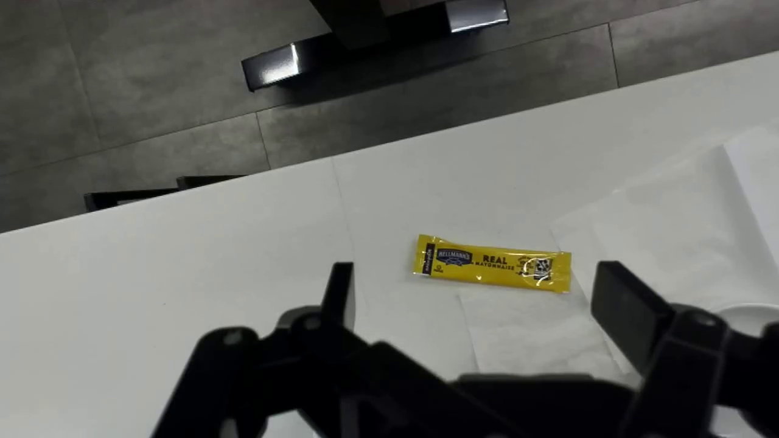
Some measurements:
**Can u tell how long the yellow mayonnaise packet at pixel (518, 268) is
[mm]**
109 millimetres

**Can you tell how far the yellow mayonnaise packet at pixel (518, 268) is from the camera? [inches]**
12.3 inches

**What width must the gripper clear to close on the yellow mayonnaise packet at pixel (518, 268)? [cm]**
2.5 centimetres

